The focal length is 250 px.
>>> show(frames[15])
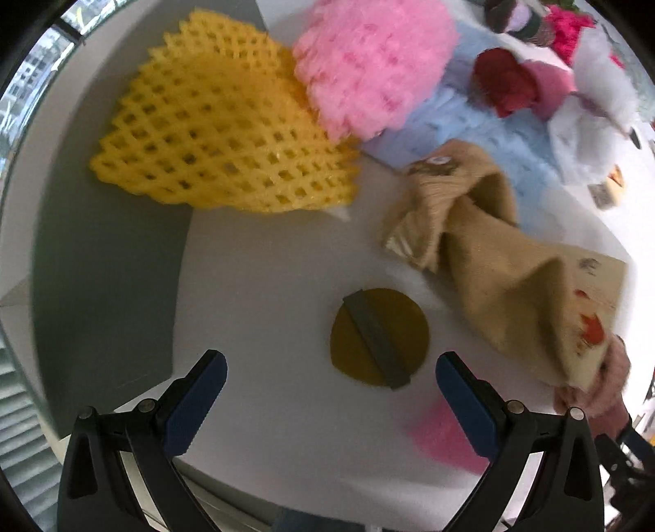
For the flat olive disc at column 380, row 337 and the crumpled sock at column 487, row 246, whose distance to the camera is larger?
flat olive disc
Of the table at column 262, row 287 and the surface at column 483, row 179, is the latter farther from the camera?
no
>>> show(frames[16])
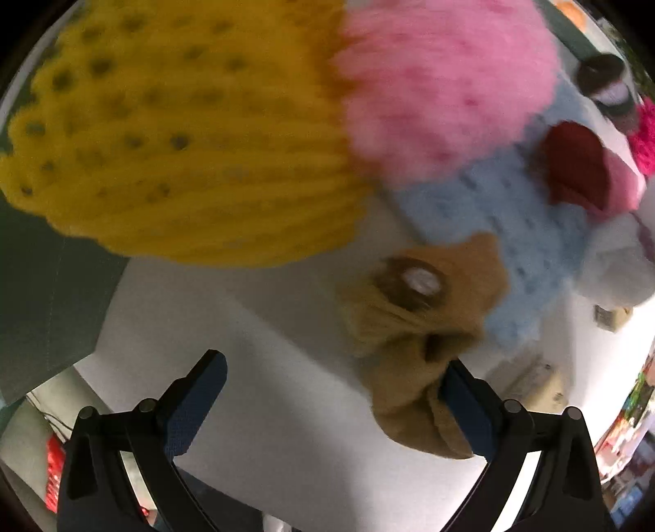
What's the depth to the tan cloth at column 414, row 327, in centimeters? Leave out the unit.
8.4
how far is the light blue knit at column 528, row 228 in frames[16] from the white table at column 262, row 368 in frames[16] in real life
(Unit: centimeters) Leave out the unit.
15.9
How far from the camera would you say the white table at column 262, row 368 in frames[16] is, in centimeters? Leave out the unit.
12.0
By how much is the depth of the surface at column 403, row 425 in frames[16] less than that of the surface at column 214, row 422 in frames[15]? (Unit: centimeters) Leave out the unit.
2.4
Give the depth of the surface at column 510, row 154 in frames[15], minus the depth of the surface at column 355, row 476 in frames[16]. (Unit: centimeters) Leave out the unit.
-2.2
